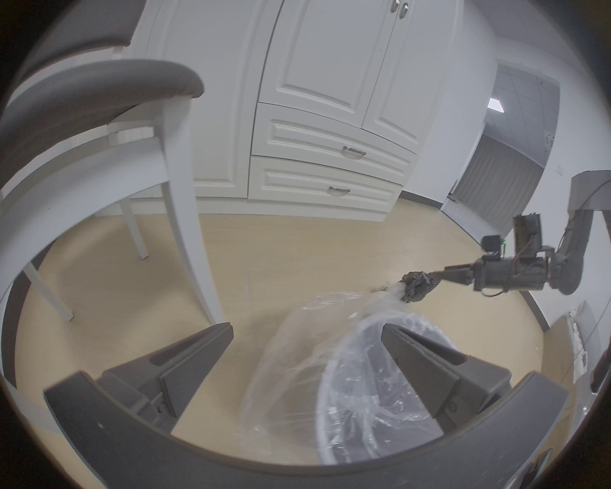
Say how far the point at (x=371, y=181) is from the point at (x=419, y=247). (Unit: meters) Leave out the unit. 0.500
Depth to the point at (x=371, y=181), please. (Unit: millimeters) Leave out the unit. 732
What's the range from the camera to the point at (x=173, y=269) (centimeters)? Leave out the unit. 41.3
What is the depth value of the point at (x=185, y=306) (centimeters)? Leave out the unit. 34.7
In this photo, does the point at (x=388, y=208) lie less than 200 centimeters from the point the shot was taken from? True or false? True
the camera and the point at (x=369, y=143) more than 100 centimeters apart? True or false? False
